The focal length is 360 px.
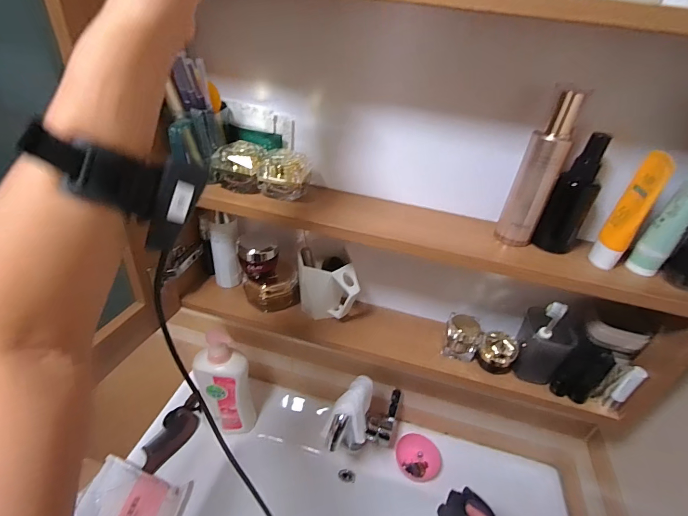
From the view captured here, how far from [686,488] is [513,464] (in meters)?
0.303

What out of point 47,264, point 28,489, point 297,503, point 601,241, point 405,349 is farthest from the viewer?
point 297,503

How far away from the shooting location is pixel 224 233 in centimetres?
56.5

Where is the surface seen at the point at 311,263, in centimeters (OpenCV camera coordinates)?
(-5.0, 0.8, 56.7)

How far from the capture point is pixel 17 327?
0.206 m

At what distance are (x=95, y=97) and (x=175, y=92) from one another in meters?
0.262

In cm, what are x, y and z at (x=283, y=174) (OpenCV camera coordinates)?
(-7.6, -10.6, 46.4)

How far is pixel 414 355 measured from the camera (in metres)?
0.553

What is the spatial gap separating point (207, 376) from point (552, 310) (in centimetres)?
57.1

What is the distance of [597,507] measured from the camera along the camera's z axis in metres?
0.623

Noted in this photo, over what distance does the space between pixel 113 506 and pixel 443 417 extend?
635 millimetres

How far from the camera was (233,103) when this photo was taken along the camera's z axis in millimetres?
493

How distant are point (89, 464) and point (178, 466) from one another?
0.154 metres

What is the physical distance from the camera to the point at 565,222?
0.424 metres

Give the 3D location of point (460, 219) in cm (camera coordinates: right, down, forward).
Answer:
(15.6, -5.1, 48.7)

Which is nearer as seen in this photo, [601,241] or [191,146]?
[601,241]

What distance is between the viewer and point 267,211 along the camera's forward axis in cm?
46.7

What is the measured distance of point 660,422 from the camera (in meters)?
0.555

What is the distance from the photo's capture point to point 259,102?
1.601 feet

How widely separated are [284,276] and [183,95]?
0.983 feet

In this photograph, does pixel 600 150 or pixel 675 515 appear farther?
pixel 675 515

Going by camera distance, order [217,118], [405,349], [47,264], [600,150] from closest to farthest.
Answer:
[47,264]
[600,150]
[217,118]
[405,349]
